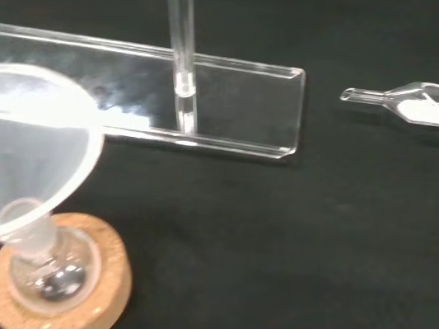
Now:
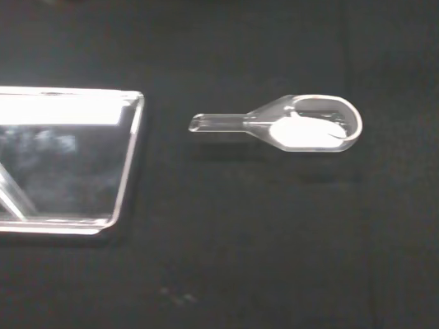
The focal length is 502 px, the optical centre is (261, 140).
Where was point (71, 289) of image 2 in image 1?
[269, 189]
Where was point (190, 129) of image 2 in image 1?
[342, 97]
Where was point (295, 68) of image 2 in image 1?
[412, 67]
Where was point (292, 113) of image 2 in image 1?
[417, 95]
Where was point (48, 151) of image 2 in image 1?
[243, 101]
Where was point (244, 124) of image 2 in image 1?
[381, 99]
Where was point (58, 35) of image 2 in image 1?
[237, 25]
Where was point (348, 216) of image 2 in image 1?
out of view
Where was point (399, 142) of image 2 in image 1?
out of view
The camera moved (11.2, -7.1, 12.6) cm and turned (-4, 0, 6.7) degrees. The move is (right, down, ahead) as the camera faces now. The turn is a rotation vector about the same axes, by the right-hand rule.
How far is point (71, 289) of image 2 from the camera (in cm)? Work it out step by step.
Match in image 1: (269, 189)
Lens distortion: small
With the camera's turn undone = (269, 189) rotated by (4, 0, -6.7) degrees = (273, 153)
Parallax in x = 273 − 71 = 202 px
Pixels from centre = 273 − 261 = 12 px
Depth = (focal length × move right − pixels from centre × move ahead) ÷ parallax = (502 × 11.2 − 12 × 12.6) ÷ 202 = (5622.4 − 151.2) ÷ 202 = 5471.2 ÷ 202 = 27.1 cm
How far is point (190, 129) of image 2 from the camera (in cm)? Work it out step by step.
Match in image 1: (342, 97)
Lens distortion: small
With the camera's turn undone = (342, 97) rotated by (4, 0, -6.7) degrees = (335, 52)
Parallax in x = 335 − 190 = 145 px
Pixels from centre = 335 − 261 = 74 px
Depth = (focal length × move right − pixels from centre × move ahead) ÷ parallax = (502 × 11.2 − 74 × 12.6) ÷ 145 = (5622.4 − 932.4) ÷ 145 = 4690 ÷ 145 = 32.3 cm
